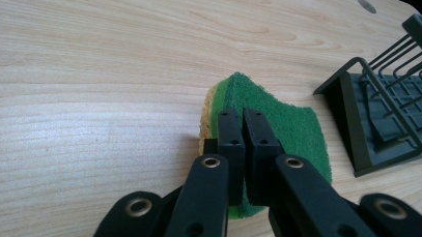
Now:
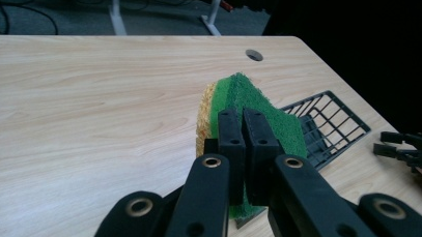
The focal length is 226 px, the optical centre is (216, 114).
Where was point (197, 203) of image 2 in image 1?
on the gripper
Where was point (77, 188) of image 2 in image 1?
[168, 56]
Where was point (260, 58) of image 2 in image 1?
[373, 11]
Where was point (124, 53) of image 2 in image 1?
out of view
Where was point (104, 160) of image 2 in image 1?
[201, 40]
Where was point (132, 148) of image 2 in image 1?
[233, 40]
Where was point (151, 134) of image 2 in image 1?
[256, 35]
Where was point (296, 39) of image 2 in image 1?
[411, 8]
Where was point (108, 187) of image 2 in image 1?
[204, 69]
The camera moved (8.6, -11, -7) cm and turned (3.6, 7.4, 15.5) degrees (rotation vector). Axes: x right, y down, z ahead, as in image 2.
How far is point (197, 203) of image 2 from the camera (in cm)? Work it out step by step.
In image 1: it moves with the camera, so can't triangulate
Estimated depth ≈ 5.5 cm
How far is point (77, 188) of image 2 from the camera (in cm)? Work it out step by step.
In image 1: (168, 56)
Lens distortion: small
With the camera's turn undone = (168, 56) rotated by (-3.6, -7.4, -15.5) degrees = (125, 88)
Parallax in y = 88 − 188 = -100 px
Pixels from centre = 88 − 114 = -26 px
Depth = (focal length × move down − pixels from centre × move ahead) ÷ parallax = (226 × (-11) − (-26) × (-7)) ÷ (-100) = (-2486 − 182) ÷ (-100) = -2668 ÷ (-100) = 26.7 cm
